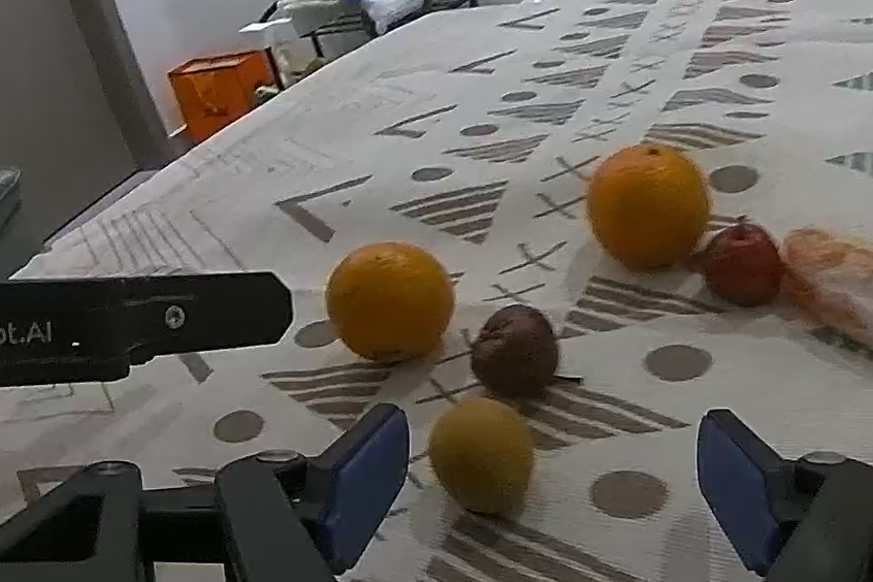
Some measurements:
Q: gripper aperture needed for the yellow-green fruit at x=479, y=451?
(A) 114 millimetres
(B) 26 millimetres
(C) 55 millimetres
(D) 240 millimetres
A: (B)
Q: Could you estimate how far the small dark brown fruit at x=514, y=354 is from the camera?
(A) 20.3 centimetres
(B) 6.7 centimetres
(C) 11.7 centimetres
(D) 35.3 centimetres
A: (A)
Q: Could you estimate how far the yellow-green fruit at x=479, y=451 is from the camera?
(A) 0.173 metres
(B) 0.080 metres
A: (A)
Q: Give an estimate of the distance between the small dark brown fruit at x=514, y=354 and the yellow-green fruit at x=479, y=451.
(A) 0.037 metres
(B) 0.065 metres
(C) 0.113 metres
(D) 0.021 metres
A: (A)
